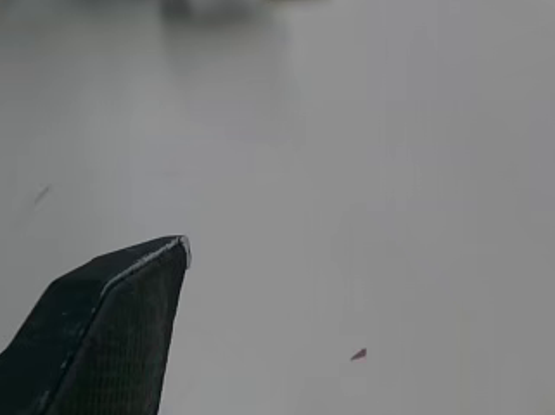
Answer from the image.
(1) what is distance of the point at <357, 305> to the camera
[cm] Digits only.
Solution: 26.3
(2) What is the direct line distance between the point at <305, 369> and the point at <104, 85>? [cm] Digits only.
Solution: 17.4
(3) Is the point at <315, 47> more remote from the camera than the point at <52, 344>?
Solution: yes
